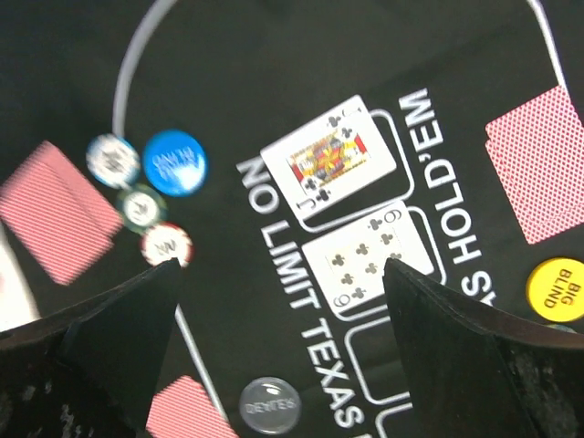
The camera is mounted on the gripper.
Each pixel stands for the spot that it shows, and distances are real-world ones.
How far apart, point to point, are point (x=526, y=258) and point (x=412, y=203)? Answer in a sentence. I'd say 9.9 centimeters.
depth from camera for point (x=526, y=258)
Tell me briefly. 27.7 centimeters, roughly.
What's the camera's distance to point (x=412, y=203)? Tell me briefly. 27.8 centimeters or so.
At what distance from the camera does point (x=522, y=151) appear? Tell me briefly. Approximately 26.8 centimeters.
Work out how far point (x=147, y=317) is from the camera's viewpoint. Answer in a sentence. It's roughly 11.6 centimeters from the lens.
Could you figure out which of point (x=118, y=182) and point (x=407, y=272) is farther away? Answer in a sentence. Point (x=118, y=182) sits farther back.
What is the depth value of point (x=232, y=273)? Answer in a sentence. I'd estimate 29.6 centimeters.
